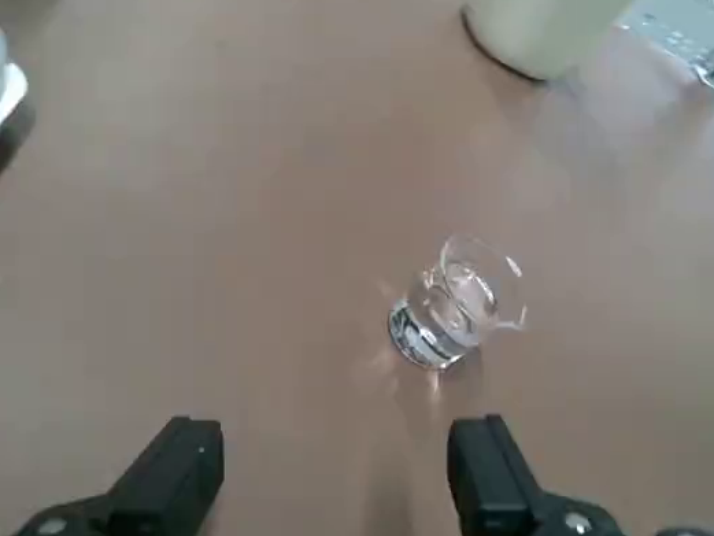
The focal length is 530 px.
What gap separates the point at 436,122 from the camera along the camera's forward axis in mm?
413

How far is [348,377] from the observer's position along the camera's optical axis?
257 millimetres

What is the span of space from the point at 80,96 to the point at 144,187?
63mm

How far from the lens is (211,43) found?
0.345 m

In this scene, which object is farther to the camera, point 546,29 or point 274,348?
point 546,29

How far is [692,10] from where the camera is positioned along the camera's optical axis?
233.7 centimetres

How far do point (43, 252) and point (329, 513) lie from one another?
16.2 centimetres

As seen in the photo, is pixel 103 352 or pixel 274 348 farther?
pixel 274 348

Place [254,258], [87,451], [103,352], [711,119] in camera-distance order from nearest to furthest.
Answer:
[87,451], [103,352], [254,258], [711,119]

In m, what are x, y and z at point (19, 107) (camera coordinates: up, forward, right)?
(0.077, 0.257, -0.162)

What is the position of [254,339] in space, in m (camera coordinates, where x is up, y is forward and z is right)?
(-0.033, 0.246, -0.047)

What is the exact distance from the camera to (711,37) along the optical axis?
242.2cm

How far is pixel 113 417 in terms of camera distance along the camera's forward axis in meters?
0.203

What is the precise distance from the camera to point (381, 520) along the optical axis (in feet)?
0.747

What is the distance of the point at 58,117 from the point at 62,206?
55 millimetres

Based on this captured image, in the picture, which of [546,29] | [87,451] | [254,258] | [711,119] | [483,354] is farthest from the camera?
[711,119]

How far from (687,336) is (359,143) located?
11.79 inches

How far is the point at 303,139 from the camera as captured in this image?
1.098ft

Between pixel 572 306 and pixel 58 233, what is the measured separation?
313 millimetres

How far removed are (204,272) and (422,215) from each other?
152mm

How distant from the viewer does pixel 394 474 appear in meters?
0.241

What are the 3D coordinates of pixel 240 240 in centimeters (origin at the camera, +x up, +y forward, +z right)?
(1.4, 27.2, -5.9)

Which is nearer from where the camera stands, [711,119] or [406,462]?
[406,462]
